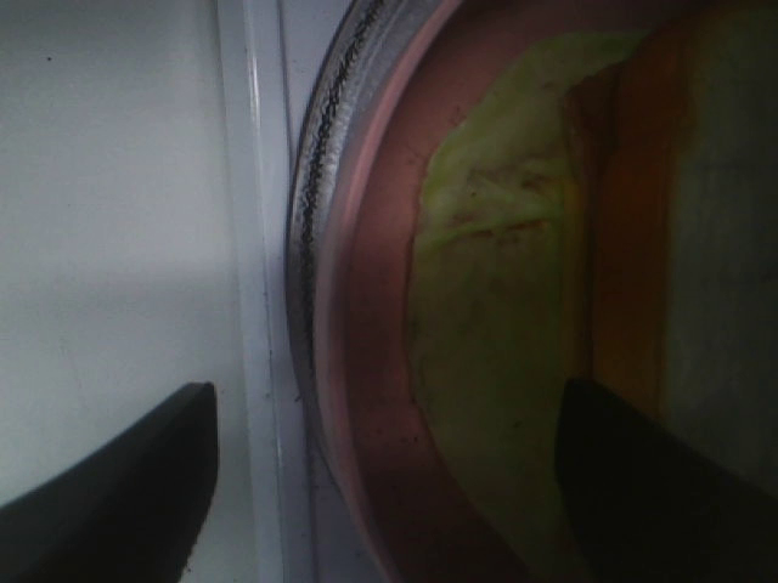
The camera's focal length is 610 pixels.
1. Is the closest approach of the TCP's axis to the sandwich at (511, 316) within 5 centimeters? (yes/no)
Yes
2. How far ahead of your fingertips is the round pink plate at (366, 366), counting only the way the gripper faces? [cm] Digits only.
3.1
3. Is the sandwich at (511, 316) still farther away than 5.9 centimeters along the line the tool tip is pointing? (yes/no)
No
